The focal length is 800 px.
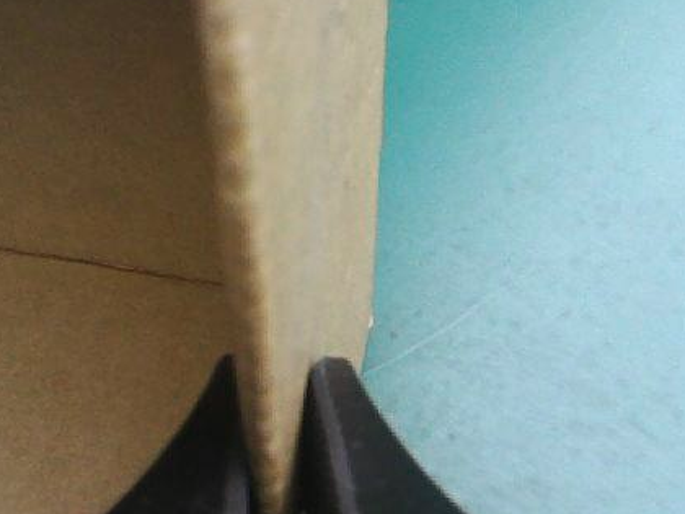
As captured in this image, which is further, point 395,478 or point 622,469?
point 622,469

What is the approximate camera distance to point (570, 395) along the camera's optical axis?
0.229m

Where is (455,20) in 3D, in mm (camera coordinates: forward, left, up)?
(283, -40, 83)

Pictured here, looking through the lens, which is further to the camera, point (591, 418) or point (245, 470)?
point (591, 418)

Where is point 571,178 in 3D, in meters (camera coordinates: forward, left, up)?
(0.256, -0.071, 0.025)

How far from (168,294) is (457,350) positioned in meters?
0.083

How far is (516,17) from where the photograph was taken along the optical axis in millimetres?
283

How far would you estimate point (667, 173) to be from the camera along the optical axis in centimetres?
25.6

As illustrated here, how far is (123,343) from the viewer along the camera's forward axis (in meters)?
0.210

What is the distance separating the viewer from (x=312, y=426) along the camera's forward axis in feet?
0.333

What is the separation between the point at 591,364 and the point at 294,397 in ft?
0.502

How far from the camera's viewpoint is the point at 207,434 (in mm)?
94

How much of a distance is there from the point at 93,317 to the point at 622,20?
0.200m

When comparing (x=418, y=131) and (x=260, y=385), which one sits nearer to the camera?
(x=260, y=385)

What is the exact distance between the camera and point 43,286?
0.219m

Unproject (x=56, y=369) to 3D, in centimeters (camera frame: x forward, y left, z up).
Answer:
(20.8, 7.5, -2.9)

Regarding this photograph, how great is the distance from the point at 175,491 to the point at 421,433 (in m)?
0.151

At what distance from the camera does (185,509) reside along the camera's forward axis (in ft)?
0.259

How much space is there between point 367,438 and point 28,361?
0.468 ft

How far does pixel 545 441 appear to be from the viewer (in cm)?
22.5

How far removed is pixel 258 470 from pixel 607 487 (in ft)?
0.500
